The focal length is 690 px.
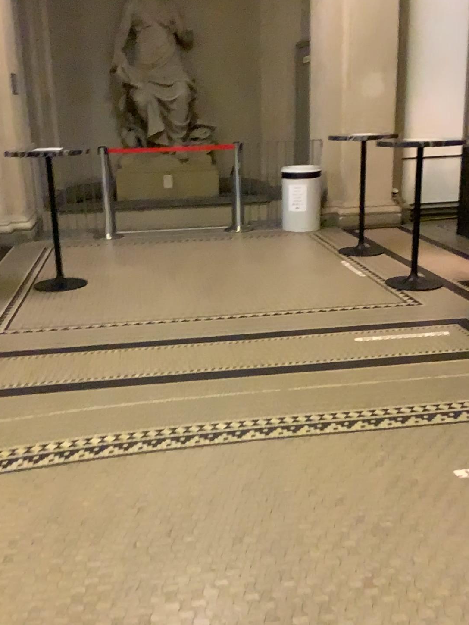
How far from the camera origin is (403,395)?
336cm

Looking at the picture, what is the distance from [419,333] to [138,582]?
2.60m

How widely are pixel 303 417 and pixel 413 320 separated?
5.05 feet

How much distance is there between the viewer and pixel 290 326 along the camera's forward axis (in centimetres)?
437

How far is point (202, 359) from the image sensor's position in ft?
12.8

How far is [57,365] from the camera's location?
385 centimetres

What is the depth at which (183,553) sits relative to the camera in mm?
2234

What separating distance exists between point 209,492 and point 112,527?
38cm

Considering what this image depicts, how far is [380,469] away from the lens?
2704mm

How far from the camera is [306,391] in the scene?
344 centimetres

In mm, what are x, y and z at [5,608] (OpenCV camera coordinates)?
(-660, 853, 2015)

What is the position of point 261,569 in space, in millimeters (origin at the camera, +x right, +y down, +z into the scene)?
(82, 792, 2152)

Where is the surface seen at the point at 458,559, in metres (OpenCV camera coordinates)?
(0.70, 0.77, 2.18)

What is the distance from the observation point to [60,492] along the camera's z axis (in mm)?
2608

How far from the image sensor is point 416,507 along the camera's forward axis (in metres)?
2.45
